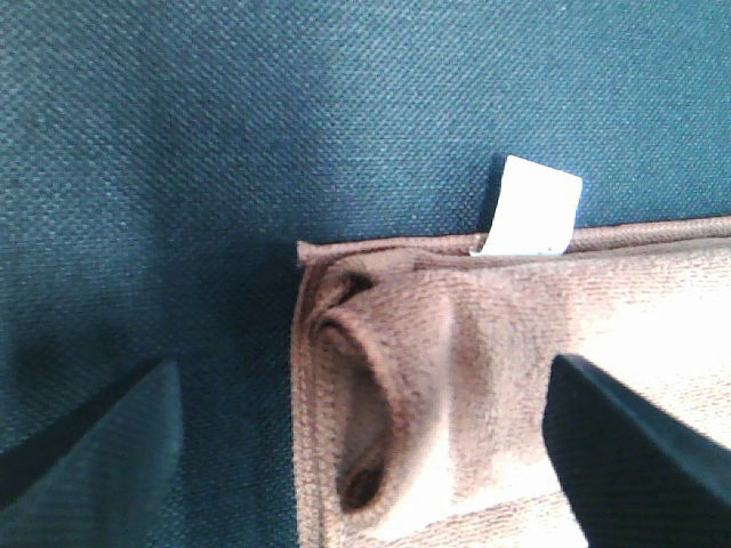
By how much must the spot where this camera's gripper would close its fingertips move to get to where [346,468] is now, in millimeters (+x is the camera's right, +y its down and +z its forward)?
(-4, 19, 9)

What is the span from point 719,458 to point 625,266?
88mm

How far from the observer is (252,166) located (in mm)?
144

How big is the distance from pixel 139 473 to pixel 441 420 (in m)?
0.065

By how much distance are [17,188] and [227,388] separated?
0.220 feet

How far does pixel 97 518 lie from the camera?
0.085 m

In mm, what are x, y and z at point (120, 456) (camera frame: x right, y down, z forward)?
(-40, 34, 93)

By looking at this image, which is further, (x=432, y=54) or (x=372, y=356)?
(x=432, y=54)

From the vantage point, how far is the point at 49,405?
13.0 centimetres

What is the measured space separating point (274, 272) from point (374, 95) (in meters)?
0.056

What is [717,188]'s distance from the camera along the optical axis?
196 mm

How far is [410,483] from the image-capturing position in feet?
0.414

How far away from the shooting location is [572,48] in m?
0.176

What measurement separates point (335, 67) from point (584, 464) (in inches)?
4.36

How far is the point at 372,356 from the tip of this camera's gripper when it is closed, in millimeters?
9

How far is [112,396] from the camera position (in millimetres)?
97

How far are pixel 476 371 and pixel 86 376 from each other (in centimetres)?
9.2

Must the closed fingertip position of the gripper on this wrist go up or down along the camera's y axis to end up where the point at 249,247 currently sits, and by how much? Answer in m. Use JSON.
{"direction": "up", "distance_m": 0.032}

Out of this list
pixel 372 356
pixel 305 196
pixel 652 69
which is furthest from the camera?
pixel 652 69

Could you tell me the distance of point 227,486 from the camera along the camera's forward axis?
0.144 m

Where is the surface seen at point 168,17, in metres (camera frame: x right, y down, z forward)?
(-0.047, -0.056, 0.137)

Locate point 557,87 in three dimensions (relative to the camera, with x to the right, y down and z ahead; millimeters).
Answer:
(60, -50, 174)

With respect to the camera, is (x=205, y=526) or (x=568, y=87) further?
(x=568, y=87)

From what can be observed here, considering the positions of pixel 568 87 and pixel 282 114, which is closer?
pixel 282 114

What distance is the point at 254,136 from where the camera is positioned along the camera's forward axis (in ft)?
0.474

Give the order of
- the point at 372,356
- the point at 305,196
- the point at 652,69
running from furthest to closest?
the point at 652,69 → the point at 305,196 → the point at 372,356

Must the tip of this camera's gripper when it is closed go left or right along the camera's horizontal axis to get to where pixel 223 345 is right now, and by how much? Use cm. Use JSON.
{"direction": "left", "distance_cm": 3.5}
